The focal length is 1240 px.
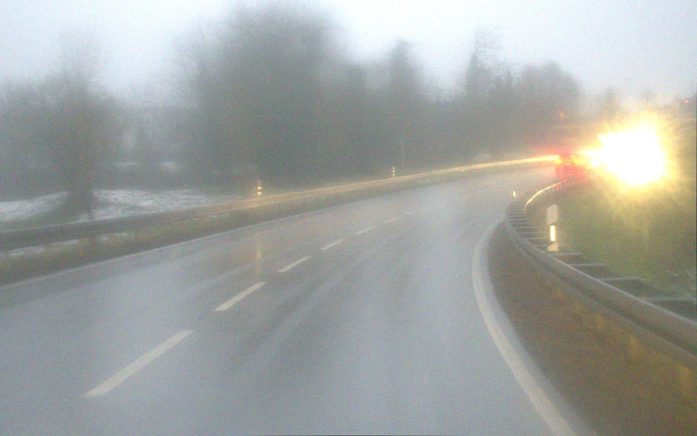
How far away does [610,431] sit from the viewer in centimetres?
846

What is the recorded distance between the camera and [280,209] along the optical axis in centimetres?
4043

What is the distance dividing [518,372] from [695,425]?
2488 millimetres

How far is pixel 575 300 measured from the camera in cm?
1474

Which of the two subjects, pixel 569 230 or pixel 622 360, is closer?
pixel 622 360

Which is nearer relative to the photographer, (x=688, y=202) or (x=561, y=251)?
(x=561, y=251)

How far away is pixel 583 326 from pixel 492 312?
53.7 inches

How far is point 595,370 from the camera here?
11.2 metres

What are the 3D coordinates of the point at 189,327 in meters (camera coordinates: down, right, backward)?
(1.16, -1.61, -12.79)

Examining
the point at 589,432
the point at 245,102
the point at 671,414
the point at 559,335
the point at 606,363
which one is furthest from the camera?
the point at 245,102

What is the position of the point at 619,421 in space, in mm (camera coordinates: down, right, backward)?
(1456, 1926, -8783)

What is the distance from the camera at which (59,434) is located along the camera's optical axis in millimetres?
7229

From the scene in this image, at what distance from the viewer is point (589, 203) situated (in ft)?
48.6

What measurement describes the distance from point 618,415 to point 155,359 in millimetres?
4232

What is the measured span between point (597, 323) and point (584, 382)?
500 centimetres

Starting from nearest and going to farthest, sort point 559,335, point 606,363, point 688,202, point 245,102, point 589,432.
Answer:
point 589,432 < point 606,363 < point 559,335 < point 688,202 < point 245,102

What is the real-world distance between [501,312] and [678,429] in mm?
7043

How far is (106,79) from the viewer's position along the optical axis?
120 feet

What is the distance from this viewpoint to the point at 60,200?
62.0 metres

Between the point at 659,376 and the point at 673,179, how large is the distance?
101ft

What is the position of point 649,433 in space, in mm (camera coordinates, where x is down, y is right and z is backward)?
(1459, 2026, -8307)

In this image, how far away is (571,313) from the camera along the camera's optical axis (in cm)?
1609

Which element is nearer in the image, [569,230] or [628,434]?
[628,434]
